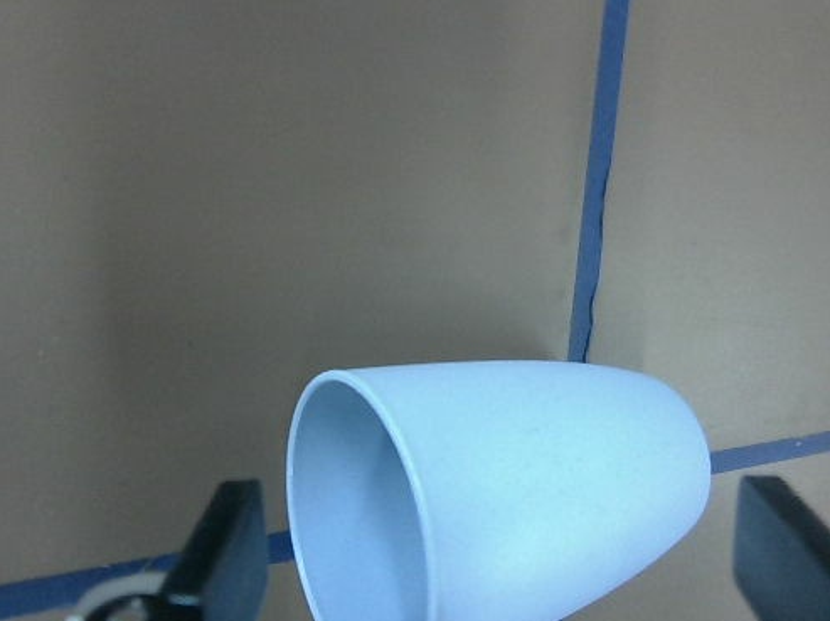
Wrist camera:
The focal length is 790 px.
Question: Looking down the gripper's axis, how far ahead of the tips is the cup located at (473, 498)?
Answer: 0.4 in

